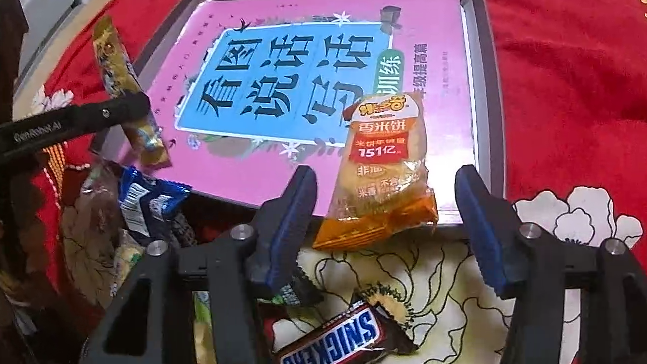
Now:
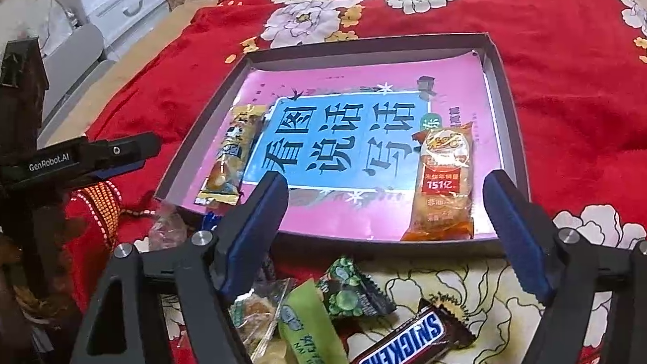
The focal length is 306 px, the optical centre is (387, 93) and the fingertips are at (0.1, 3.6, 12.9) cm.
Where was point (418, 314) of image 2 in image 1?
[349, 310]
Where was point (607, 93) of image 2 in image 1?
[608, 47]
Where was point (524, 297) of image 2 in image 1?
[486, 298]
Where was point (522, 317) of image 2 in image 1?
[481, 322]
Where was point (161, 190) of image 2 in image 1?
[97, 142]
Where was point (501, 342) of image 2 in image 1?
[452, 352]
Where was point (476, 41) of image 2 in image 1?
out of view
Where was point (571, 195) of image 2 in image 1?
[558, 170]
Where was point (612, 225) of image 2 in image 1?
[604, 215]
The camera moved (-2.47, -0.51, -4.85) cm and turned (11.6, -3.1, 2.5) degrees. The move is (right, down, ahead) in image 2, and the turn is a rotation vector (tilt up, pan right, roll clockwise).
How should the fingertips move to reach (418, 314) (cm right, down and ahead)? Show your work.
Same point in image 1: (349, 310)
Lens distortion: significant, but it mostly cancels in the depth
With the camera's turn undone = (349, 310) rotated by (-11.6, 3.1, -2.5) degrees = (373, 420)
Parallax in y = 420 - 314 = 106 px
Pixels from centre = 420 - 93 = 327 px
Depth = (focal length * move down - pixels from centre * move ahead) / parallax = (306 * (-0.51) - 327 * (-4.85)) / 106 = (-156.06 - (-1585.95)) / 106 = 1429.89 / 106 = 13.5 cm
Right of the camera ≈ 1.7 cm
Down from the camera ≈ 12.1 cm
Offset = (right, down, depth) - fingertips = (1.7, 12.1, 13.5) - (0.1, 3.6, 12.9) = (1.6, 8.5, 0.6) cm
Is that point where the fingertips would close? no
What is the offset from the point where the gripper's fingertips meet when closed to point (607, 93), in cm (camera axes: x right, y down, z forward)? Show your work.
Same point in image 1: (608, 47)
Lens distortion: too large to triangulate
Depth by eye ≈ 24.3 cm
Right of the camera ≈ 21.5 cm
Down from the camera ≈ 0.0 cm
Offset = (right, down, depth) - fingertips = (21.5, 0.0, 24.3) - (0.1, 3.6, 12.9) = (21.4, -3.6, 11.4) cm
Is that point where the fingertips would close? no
